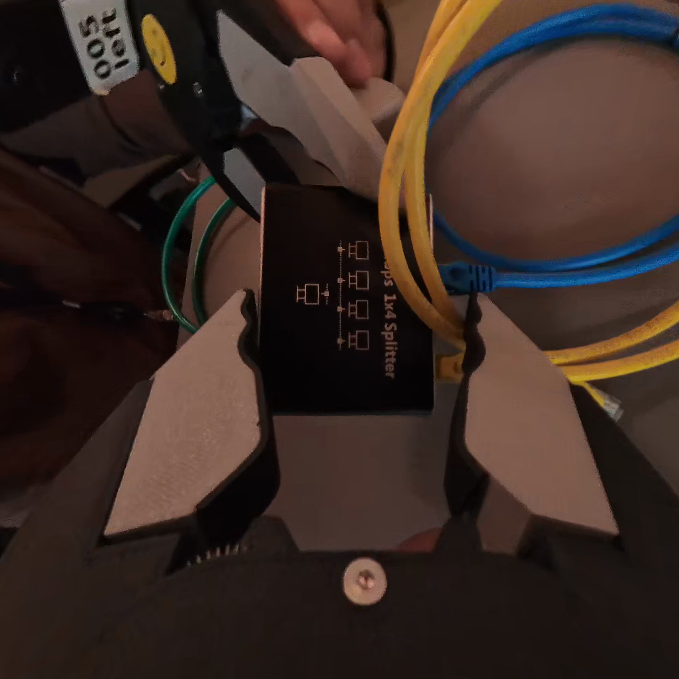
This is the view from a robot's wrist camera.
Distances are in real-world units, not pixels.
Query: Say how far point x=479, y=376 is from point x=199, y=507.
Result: 66 mm.
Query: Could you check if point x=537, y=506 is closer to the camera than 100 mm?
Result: Yes.
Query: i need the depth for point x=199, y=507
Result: 65 mm.
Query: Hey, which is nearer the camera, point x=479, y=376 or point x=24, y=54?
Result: Point x=479, y=376.
